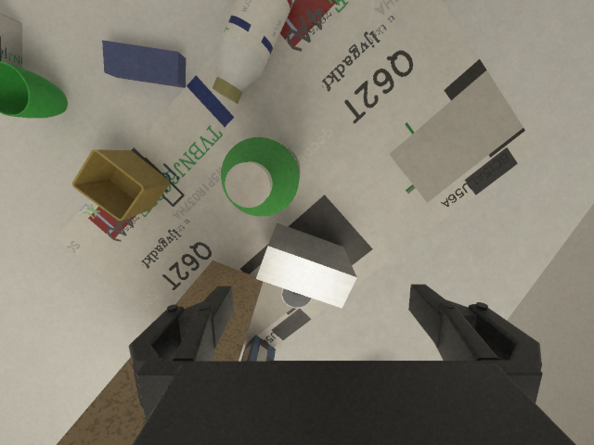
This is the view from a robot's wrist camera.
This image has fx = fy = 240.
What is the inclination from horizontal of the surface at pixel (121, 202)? Approximately 90°.
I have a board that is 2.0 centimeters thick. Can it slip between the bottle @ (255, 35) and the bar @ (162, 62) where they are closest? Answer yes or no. Yes.
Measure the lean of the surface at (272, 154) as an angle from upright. Approximately 33°.
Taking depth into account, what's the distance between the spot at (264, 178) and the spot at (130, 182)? Approximately 25.7 centimeters.
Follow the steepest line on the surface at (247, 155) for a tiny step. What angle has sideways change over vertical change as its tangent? Approximately 33°.
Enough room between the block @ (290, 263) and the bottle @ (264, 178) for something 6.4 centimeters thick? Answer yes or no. No.
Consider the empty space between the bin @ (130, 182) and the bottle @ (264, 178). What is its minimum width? Approximately 10.6 centimeters.
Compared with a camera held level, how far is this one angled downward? Approximately 74°.
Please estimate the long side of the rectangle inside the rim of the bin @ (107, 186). Approximately 6.0 centimeters.
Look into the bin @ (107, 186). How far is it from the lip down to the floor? Approximately 5.3 centimeters.
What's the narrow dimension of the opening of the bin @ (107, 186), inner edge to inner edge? Approximately 4.9 centimeters.
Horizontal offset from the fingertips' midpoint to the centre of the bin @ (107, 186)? Approximately 23.1 centimeters.
